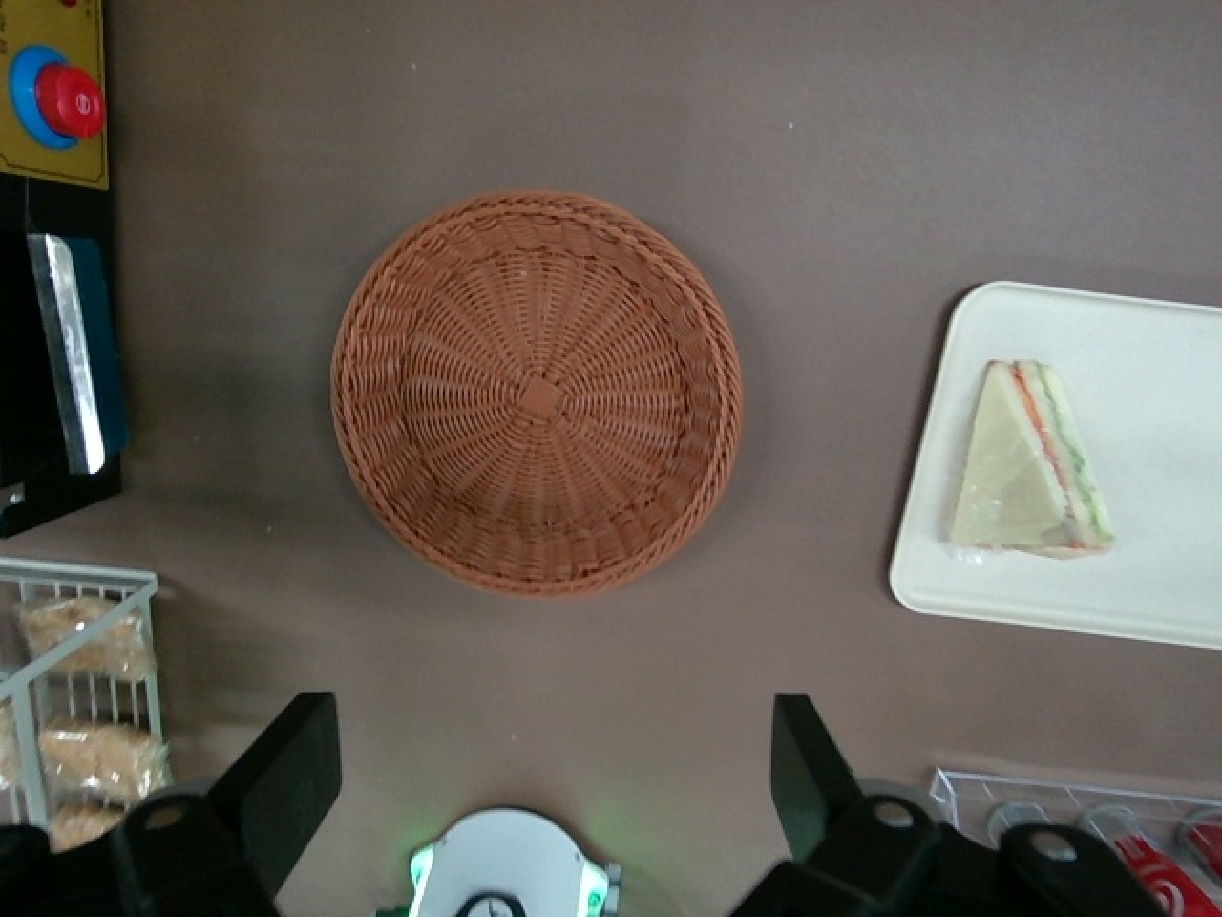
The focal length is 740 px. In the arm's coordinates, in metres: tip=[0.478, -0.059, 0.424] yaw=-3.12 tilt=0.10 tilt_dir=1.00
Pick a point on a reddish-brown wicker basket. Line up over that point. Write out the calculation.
Reddish-brown wicker basket: at (537, 383)
Where the gripper would land: (627, 402)
Gap right in the picture ≈ -0.068 m
Gap up in the picture ≈ 0.014 m
Picture right, in the arm's axes = (cos(yaw), sin(yaw)) = (cos(-3.12), sin(-3.12)) = (-1.000, -0.022)
Picture up, in the arm's axes = (-sin(yaw), cos(yaw)) = (0.022, -1.000)
Move = gap right × picture right + gap up × picture up = -0.068 × (-1.000, -0.022) + 0.014 × (0.022, -1.000) = (0.068, -0.013) m
New position = tip + move = (0.478, -0.059) + (0.068, -0.013) = (0.546, -0.072) m
Length of the move = √(0.068² + (-0.013)²) = 0.069 m
Lined up to begin with (within 0.02 m)? 0.069 ≥ 0.02, so no
